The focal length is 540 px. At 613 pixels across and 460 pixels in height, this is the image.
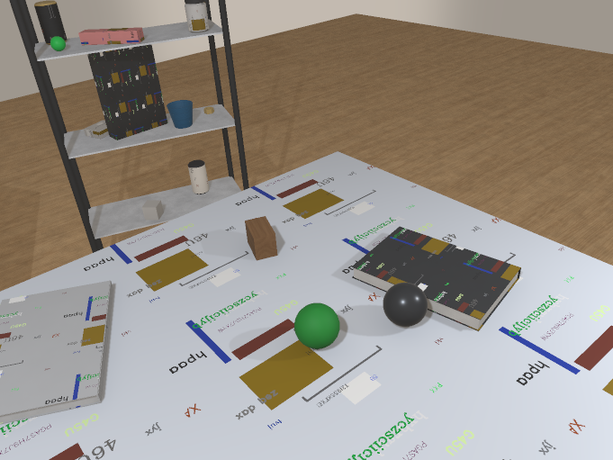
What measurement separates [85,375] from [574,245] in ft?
6.90

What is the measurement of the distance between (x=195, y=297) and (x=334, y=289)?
0.658 ft

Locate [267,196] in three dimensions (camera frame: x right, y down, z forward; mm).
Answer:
(-73, -63, 1021)

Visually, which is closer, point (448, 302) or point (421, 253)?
point (448, 302)

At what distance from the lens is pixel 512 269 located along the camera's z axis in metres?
0.76

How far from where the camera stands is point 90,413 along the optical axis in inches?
23.97

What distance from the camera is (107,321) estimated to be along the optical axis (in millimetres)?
729

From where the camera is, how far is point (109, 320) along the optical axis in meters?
0.74

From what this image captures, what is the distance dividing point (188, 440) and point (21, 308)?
1.151 feet

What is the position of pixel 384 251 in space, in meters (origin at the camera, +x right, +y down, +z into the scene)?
(0.118, 0.033, 0.812)

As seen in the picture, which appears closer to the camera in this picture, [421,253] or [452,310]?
[452,310]

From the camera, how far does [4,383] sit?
0.64 meters

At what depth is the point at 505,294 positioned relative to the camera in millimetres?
743

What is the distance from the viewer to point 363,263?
2.593 ft

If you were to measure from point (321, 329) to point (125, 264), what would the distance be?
381mm

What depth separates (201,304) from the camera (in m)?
0.76

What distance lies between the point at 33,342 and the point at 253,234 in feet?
1.10

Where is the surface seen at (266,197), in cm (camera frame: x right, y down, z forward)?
(-7.5, -6.1, 101.8)

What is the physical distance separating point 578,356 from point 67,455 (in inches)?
23.13

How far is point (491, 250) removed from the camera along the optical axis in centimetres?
83.4
